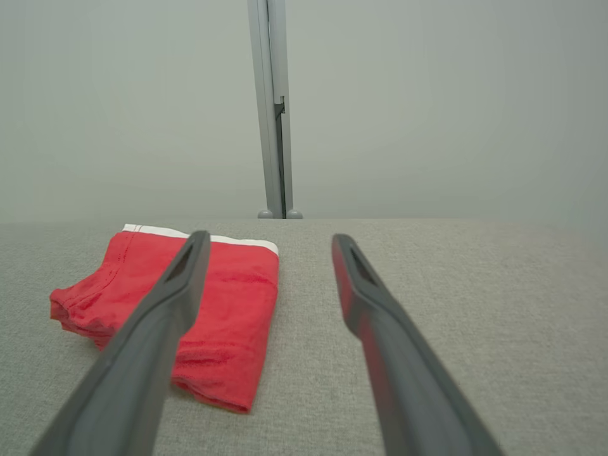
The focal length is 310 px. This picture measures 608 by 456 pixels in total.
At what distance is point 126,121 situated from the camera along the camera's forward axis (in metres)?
0.652

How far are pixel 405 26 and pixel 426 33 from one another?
3.9cm

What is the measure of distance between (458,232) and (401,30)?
38.4cm

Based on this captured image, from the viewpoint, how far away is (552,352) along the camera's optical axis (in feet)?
0.771

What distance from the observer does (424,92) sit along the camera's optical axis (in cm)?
59.6

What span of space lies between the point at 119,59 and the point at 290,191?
0.456m

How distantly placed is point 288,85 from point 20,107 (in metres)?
0.642

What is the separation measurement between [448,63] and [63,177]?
2.996ft

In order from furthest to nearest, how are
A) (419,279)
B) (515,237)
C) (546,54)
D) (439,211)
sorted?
(439,211), (546,54), (515,237), (419,279)

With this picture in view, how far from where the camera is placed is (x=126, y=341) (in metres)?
0.063

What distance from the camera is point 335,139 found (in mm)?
648

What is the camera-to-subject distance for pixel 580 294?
29.3 cm

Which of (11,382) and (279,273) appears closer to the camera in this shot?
(11,382)

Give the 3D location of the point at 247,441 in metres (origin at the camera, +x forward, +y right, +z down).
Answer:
(0.178, -0.033, 0.126)

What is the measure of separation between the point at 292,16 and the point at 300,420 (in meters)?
0.616

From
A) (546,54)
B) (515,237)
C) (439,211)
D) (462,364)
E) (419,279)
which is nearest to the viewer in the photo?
(462,364)

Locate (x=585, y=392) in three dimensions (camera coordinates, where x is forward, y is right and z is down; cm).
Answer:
(20.7, 18.2, 10.7)

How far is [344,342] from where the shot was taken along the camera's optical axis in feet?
0.783

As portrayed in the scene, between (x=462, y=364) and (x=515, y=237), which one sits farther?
(x=515, y=237)

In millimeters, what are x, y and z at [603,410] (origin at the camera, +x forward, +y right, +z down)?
(197, 185, 113)

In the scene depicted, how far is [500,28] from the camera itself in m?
0.538

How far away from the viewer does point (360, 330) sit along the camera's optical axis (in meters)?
0.082

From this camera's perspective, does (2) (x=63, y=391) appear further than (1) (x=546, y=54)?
No
